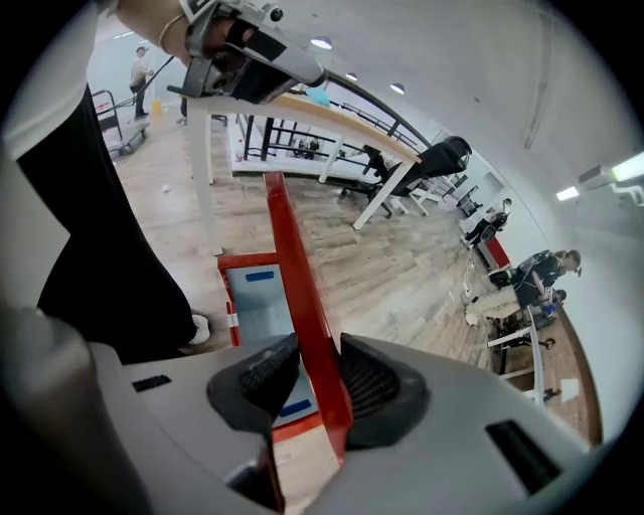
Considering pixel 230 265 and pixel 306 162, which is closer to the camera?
pixel 230 265

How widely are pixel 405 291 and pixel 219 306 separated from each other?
132.7 cm

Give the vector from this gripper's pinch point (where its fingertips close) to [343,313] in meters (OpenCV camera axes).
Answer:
(0.145, 0.266, 0.777)

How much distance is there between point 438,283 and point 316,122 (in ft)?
6.19

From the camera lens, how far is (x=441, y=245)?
2.09m

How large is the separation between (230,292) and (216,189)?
1.07 m

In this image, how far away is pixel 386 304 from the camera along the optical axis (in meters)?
1.04

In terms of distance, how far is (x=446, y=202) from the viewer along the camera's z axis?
140.32 inches

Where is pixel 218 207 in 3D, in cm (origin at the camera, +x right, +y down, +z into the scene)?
(-71.8, -37.2, 92.5)

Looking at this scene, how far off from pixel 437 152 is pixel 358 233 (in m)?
0.89

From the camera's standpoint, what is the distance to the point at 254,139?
141.6 centimetres

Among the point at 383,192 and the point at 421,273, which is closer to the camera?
the point at 383,192

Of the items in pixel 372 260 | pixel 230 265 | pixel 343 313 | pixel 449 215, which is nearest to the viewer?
pixel 230 265

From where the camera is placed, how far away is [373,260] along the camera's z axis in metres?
1.23

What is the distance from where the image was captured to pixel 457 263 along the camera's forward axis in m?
2.08

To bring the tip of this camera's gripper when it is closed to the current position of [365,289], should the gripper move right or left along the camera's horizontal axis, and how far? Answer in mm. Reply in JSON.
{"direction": "right", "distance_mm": 324}

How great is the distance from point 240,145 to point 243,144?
0.03 meters

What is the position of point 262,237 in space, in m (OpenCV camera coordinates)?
(-0.378, -0.145, 0.938)

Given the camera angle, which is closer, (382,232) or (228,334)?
(228,334)

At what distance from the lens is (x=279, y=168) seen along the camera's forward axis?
50.94 inches

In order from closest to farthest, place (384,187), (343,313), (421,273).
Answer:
(343,313)
(384,187)
(421,273)

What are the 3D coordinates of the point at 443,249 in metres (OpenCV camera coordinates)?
(1.958, -0.168, 2.046)

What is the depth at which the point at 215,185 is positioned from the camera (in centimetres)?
101.5

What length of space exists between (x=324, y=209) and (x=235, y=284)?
3.743ft

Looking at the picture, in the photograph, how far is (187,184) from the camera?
912 mm

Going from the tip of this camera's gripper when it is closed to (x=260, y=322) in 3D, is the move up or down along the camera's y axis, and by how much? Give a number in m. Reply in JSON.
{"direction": "down", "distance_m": 0.244}

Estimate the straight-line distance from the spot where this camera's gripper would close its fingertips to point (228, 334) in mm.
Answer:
705
